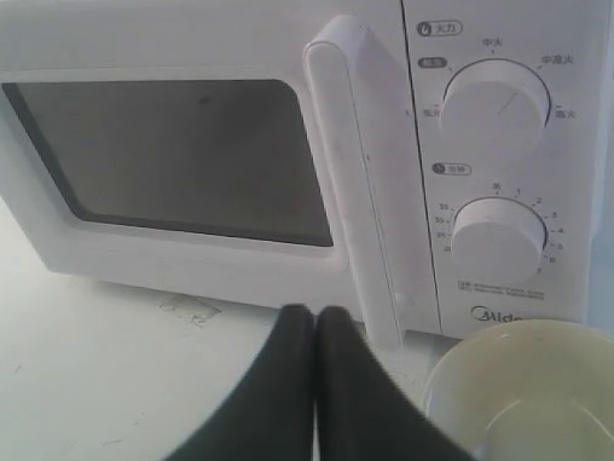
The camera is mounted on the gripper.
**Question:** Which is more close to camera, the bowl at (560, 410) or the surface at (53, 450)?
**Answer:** bowl at (560, 410)

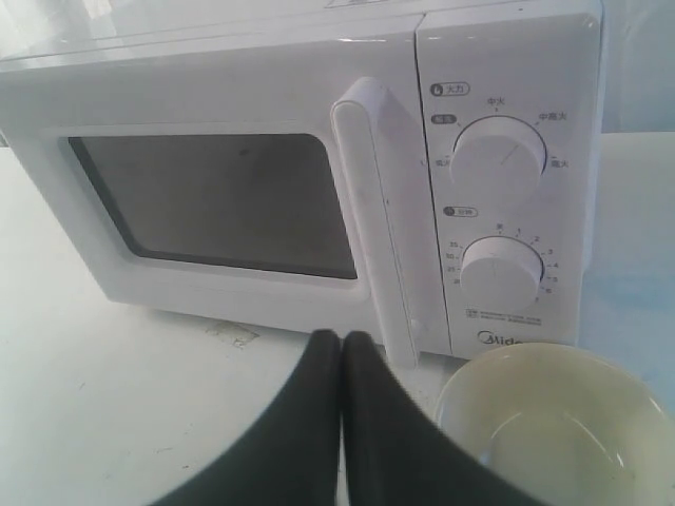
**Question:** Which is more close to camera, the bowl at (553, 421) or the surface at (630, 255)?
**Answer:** bowl at (553, 421)

